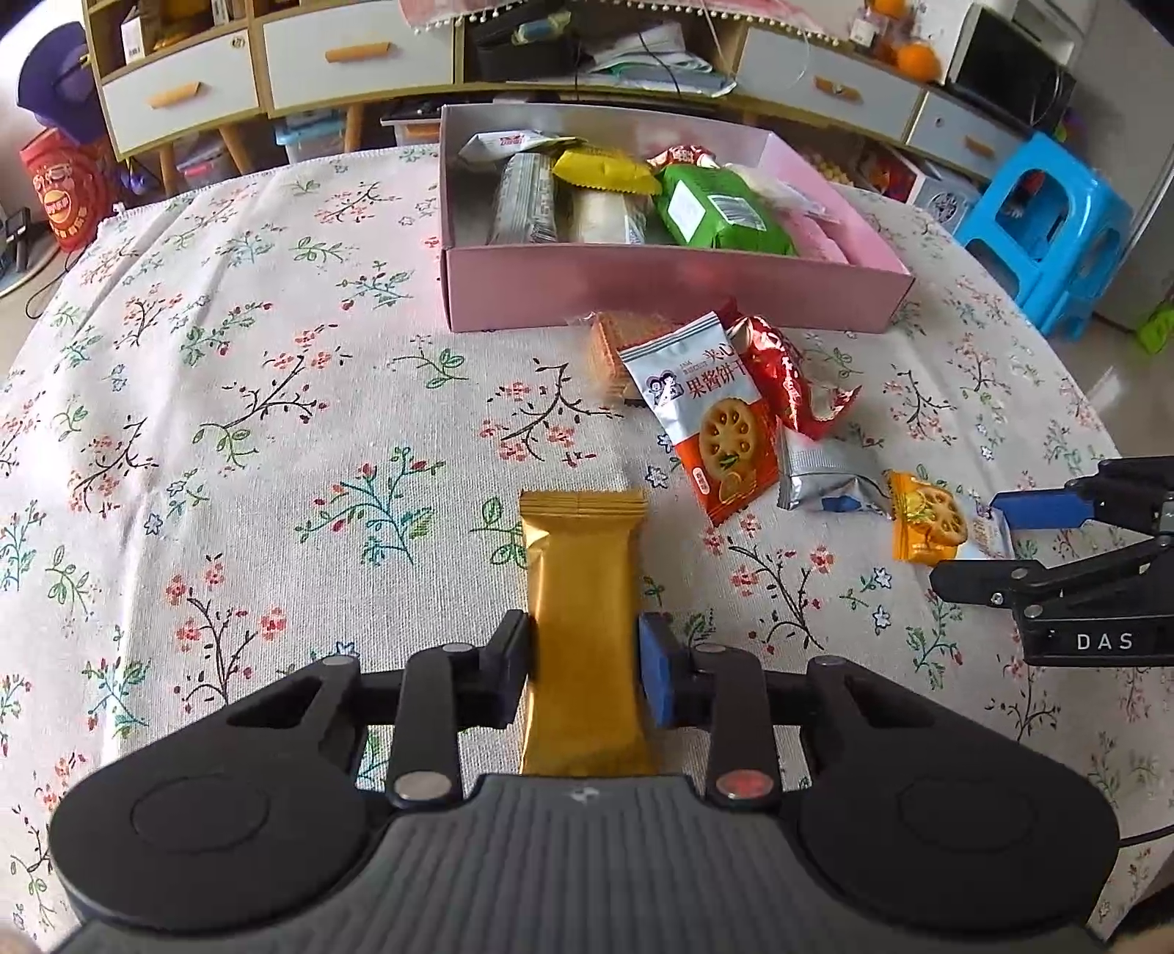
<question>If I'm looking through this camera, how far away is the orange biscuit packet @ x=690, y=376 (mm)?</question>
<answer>194mm.</answer>
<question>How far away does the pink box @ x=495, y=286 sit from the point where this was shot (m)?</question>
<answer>0.209m.</answer>
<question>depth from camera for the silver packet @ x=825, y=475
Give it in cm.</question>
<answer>19.4cm.</answer>
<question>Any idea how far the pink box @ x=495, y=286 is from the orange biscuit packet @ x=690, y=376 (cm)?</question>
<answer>8.7cm.</answer>
